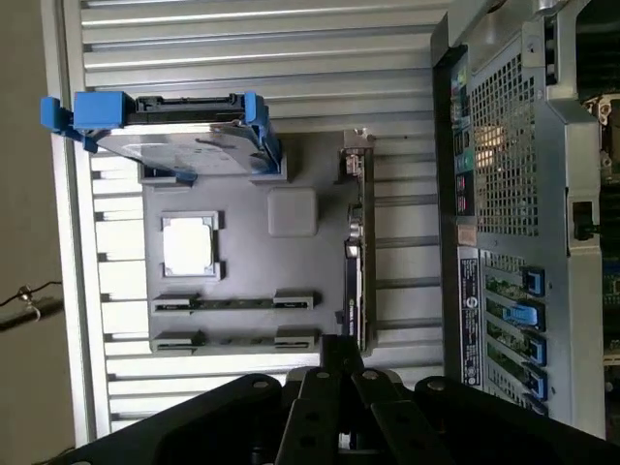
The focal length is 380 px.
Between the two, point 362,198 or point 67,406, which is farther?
point 67,406

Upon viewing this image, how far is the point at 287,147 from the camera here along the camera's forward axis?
354 mm

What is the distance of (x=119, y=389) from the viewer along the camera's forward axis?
14.73 inches

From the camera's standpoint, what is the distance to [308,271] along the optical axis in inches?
14.07

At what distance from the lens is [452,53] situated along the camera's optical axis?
1.020ft

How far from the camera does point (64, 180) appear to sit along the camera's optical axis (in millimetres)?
363

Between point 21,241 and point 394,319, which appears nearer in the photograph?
point 394,319

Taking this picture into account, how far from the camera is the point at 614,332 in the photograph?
1.124 feet

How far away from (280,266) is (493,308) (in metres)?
0.19

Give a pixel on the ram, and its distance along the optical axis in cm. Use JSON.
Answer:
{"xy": [232, 304], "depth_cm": 35.1}

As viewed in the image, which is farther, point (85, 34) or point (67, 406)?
point (67, 406)

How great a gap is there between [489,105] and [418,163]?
97 millimetres

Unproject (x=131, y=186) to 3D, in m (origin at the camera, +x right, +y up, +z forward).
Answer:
(-0.171, 0.049, 0.365)

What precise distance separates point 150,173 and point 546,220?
0.970 ft

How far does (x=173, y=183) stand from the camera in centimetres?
32.8

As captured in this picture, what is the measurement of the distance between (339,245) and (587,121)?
0.21 meters

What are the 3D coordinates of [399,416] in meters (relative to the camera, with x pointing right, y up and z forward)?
(0.020, -0.040, 0.085)

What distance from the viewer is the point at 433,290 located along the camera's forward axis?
1.195 feet
